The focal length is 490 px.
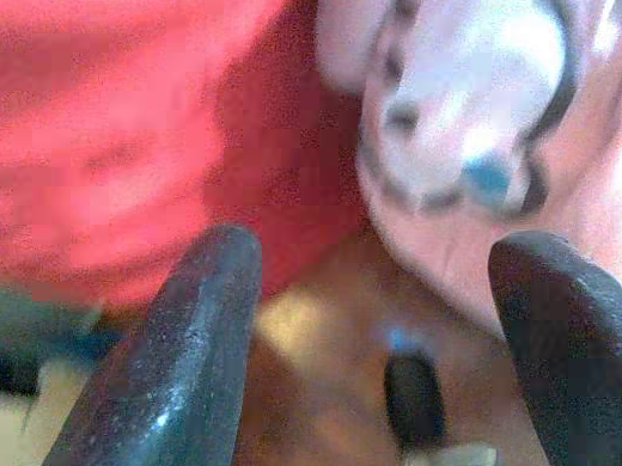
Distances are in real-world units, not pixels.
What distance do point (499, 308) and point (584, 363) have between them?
0.032 m

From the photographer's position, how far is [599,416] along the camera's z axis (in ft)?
0.208

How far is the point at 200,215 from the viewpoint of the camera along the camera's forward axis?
1.144 feet

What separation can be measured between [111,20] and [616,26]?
0.213m

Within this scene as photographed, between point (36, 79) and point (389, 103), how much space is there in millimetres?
198

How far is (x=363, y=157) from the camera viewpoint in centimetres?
37.1

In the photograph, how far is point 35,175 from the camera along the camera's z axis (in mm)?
201

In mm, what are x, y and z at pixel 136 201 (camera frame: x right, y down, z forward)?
(-99, -18, 281)

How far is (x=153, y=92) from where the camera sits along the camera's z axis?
8.40 inches

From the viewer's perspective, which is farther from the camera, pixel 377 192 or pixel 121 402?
pixel 377 192

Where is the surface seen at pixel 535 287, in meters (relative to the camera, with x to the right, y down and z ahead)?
(0.039, 0.009, 0.082)

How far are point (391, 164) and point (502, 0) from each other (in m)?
0.131

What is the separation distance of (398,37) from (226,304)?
0.236m

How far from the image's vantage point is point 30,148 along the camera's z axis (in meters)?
0.186

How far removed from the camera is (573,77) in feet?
0.749

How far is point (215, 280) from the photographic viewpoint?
7.7 centimetres

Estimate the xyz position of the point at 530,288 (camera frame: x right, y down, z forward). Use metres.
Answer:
(0.039, 0.010, 0.084)

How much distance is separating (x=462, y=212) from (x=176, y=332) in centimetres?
26.8

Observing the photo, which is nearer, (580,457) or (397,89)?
(580,457)

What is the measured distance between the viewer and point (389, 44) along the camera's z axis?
0.275 meters

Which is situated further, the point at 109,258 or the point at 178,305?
the point at 109,258

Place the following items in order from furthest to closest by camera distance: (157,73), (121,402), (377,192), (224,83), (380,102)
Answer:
(377,192) → (380,102) → (224,83) → (157,73) → (121,402)

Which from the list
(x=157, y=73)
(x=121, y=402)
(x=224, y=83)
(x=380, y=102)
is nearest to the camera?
(x=121, y=402)
